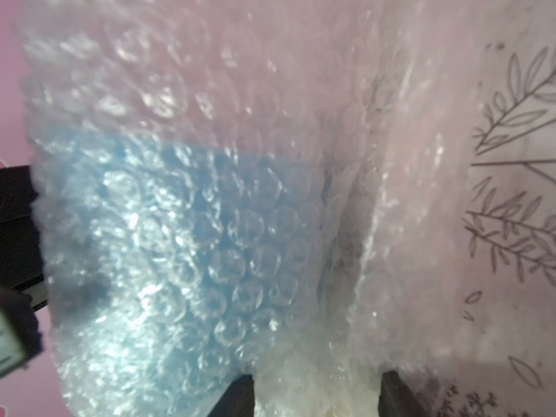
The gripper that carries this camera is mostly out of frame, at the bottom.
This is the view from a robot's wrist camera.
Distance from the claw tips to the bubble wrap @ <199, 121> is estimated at eighty-six millimetres.
